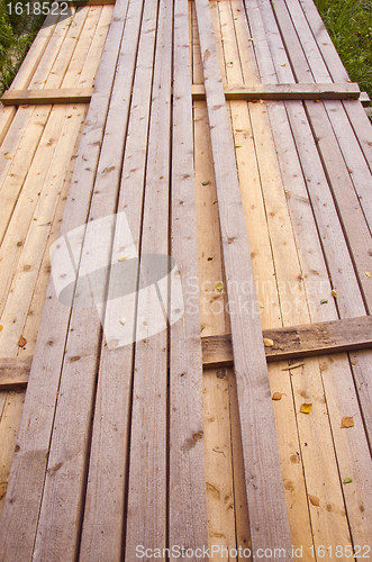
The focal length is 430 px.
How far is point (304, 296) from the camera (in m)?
1.702
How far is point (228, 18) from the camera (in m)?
2.964
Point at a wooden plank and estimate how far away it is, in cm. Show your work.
Location: (284, 92)
Opposite edges: (192, 92), (359, 90)
Apparent span = √((359 - 192)² + (92 - 90)²) = 167 px
Real span ≈ 91.0 cm
Distance = focal length × real span / apparent span = 430 × 91.0 / 167 = 234.3 cm
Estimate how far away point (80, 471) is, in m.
1.333
